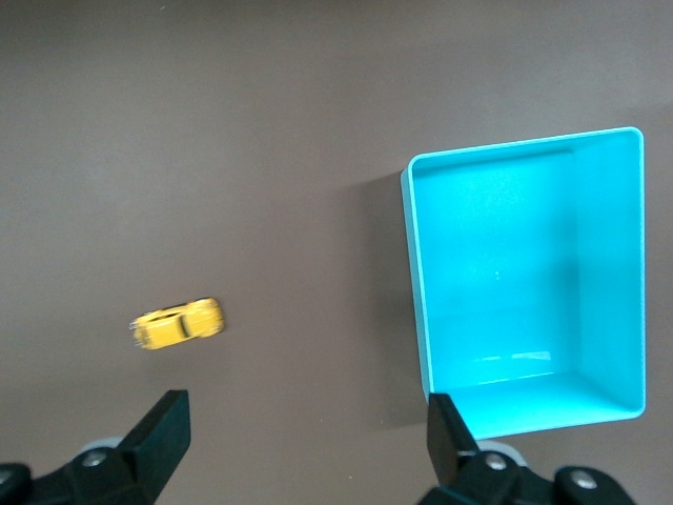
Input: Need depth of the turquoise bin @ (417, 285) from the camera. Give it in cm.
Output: 45.2 cm
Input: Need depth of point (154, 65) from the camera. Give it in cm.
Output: 48.0 cm
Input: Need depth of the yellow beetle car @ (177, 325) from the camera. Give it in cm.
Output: 50.3 cm
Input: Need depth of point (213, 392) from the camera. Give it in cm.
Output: 54.2 cm
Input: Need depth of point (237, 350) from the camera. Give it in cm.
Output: 53.4 cm
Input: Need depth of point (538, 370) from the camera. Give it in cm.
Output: 54.5 cm
